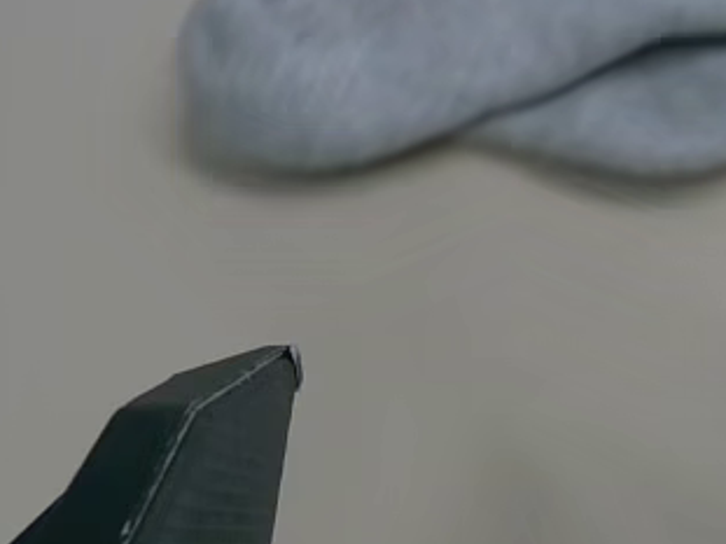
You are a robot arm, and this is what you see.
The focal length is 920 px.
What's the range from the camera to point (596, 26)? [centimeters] approximately 22.7 cm
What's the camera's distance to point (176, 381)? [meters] approximately 0.087 m
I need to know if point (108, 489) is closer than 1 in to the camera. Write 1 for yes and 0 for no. 0
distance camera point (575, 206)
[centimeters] approximately 19.6 cm
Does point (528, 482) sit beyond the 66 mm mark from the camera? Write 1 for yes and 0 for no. 1
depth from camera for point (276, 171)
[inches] approximately 9.0 in
